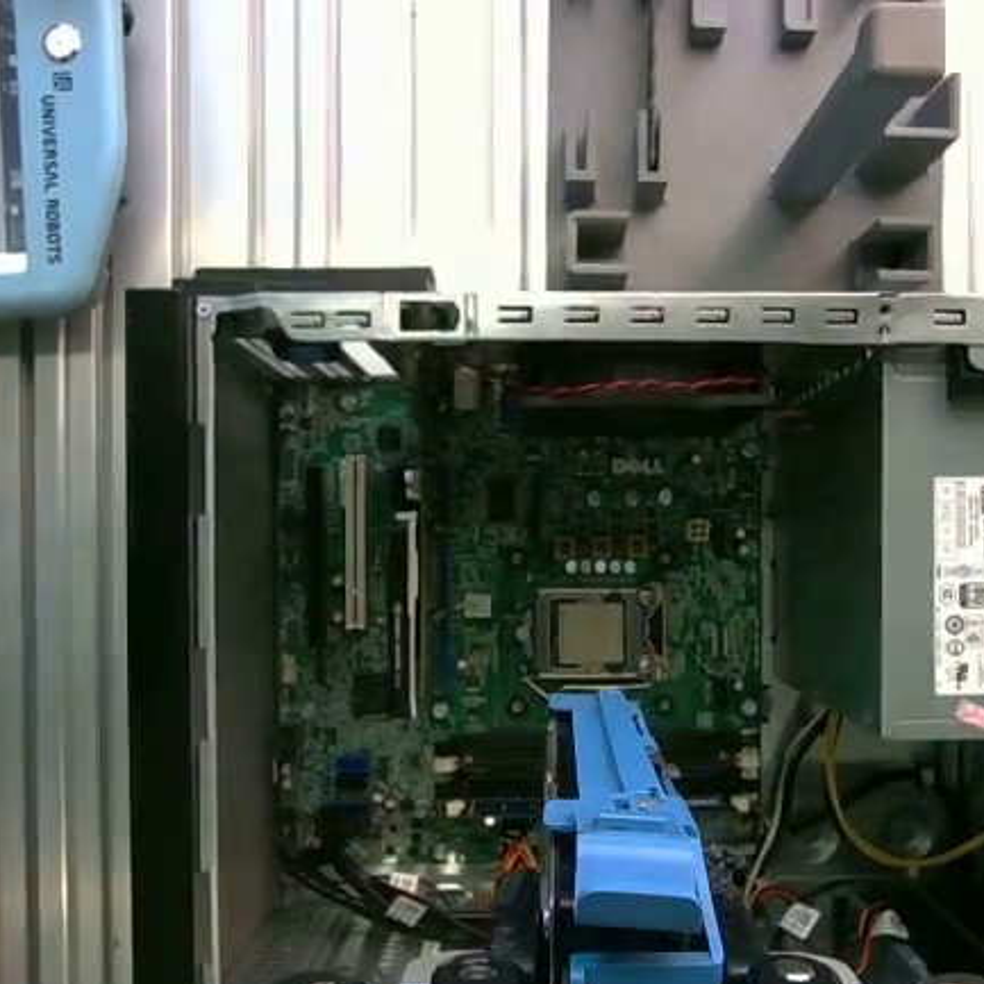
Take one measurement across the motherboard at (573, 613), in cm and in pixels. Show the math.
Real size ≈ 24.3 cm
Opposite edges: (280, 613), (762, 613)
Size in the image = 762 - 280 = 482 px
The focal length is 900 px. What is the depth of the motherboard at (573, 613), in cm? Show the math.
Depth = focal length * real size / size in the image = 900 * 24.3 / 482 = 45.4 cm
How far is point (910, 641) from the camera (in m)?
0.318
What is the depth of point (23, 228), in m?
0.425
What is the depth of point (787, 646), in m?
0.440
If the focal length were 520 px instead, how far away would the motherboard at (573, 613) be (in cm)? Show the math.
Depth = focal length * real size / size in the image = 520 * 24.3 / 482 = 26.2 cm
